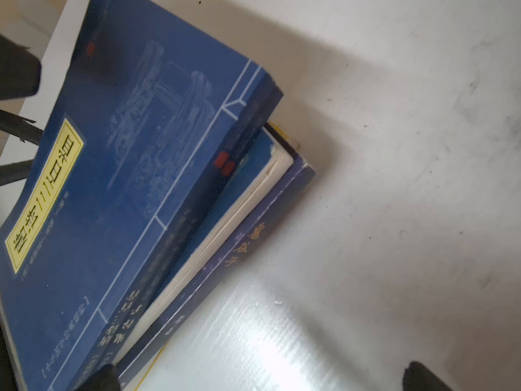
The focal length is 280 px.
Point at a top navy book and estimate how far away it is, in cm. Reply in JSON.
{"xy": [166, 103], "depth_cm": 13.2}
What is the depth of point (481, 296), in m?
0.106
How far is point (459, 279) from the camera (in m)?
0.111
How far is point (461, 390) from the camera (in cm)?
10.5
